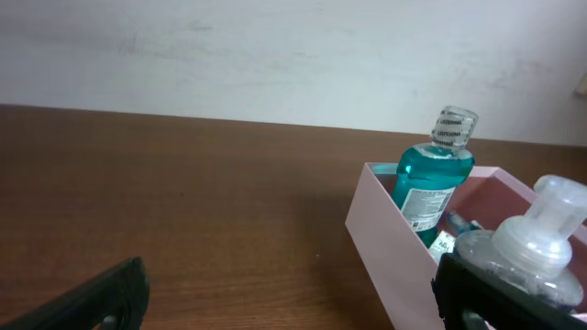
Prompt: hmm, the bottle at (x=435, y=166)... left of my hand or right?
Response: right

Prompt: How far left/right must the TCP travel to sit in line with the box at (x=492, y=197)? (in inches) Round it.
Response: right: 10 in

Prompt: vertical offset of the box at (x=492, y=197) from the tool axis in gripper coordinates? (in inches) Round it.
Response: down: 5 in

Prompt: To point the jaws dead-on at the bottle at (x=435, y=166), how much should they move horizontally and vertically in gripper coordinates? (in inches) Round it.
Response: right: 5 in, then down: 2 in

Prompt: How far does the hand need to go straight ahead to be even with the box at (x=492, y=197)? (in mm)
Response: 258 mm

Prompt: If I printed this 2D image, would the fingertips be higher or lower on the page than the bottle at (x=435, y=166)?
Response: lower

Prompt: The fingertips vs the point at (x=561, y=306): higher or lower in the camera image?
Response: higher

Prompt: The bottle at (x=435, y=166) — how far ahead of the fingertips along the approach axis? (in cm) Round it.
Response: 18 cm

